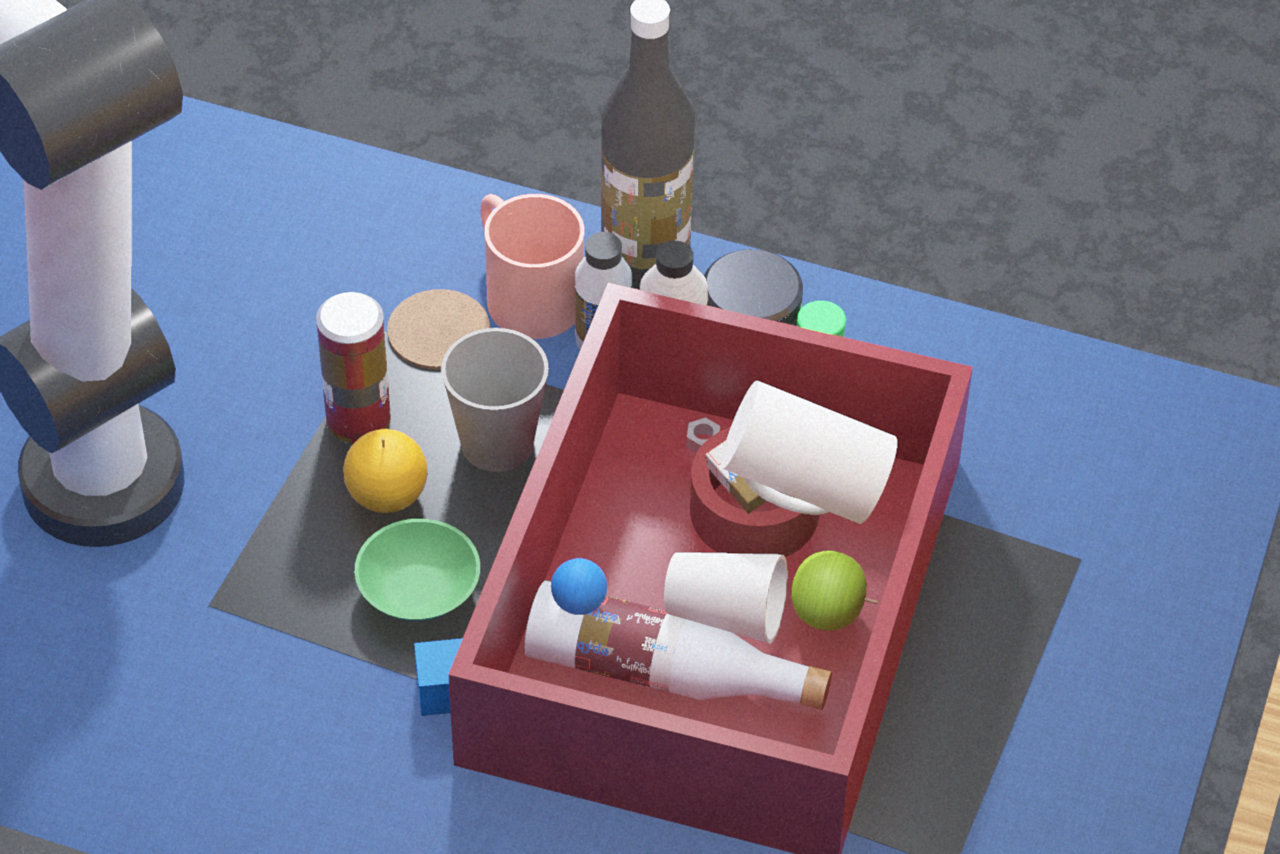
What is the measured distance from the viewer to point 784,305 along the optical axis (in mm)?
2723

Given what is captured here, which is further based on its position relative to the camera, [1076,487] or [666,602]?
[1076,487]

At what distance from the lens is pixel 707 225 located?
397.0 cm

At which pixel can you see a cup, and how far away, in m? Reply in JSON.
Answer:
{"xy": [728, 592], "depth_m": 2.445}

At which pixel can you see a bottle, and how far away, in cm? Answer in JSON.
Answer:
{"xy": [665, 653], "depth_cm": 247.0}

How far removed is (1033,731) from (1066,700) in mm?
40

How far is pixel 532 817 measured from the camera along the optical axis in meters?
2.443

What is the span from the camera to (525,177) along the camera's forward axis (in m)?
4.017

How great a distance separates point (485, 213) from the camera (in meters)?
2.763

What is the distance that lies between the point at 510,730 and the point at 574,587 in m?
0.121

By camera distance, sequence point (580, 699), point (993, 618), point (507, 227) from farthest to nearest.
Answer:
1. point (507, 227)
2. point (993, 618)
3. point (580, 699)

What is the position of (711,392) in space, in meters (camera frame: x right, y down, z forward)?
(0.058, -0.028, 2.667)

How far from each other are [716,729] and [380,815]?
275 mm

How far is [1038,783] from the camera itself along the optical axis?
246.8cm

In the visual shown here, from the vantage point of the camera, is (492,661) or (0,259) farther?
(0,259)

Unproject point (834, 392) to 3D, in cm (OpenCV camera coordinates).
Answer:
(15.6, -2.8, 262.2)

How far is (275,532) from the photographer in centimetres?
260.9

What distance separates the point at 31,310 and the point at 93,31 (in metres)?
0.314

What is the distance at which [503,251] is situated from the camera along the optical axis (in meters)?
2.759
